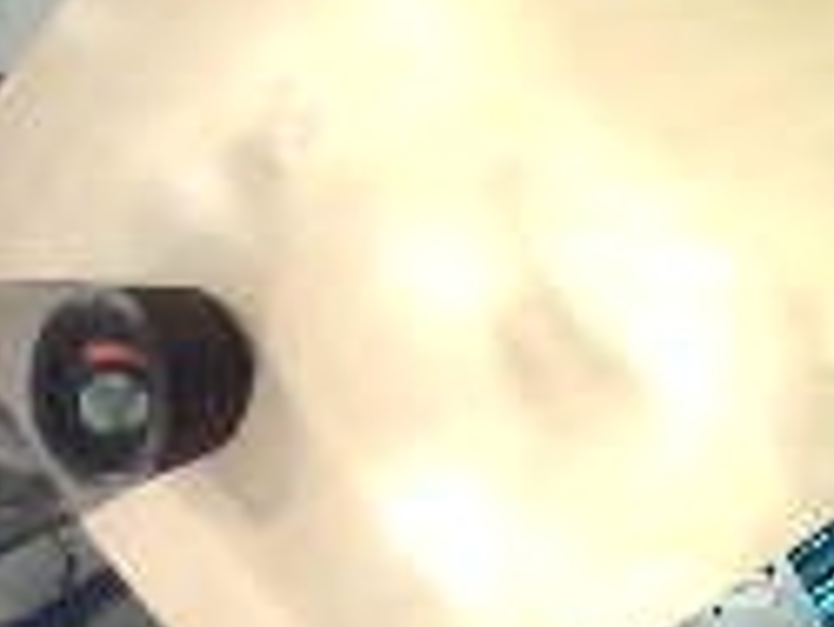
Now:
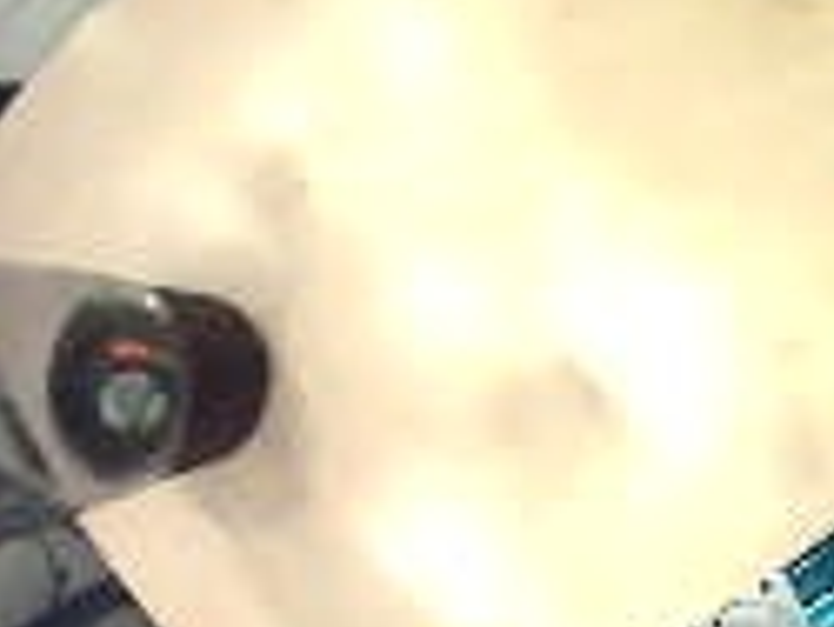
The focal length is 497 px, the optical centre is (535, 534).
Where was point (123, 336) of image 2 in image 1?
[101, 339]
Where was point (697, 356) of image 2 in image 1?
[699, 338]
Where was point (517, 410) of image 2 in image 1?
[511, 397]
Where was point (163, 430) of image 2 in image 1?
[143, 432]
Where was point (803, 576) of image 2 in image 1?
[812, 557]
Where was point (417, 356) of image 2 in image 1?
[406, 344]
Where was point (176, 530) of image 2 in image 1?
[172, 526]
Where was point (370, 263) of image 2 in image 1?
[355, 248]
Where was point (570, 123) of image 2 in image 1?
[562, 94]
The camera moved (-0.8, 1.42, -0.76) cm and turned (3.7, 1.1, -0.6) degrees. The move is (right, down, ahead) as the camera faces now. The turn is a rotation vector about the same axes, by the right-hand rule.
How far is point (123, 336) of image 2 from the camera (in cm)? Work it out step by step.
Same point in image 1: (101, 339)
Lens distortion: too large to triangulate
Depth by eye ~ 17.1 cm
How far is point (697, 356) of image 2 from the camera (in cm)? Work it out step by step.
Same point in image 1: (699, 338)
Lens distortion: too large to triangulate
Depth by eye ~ 30.8 cm
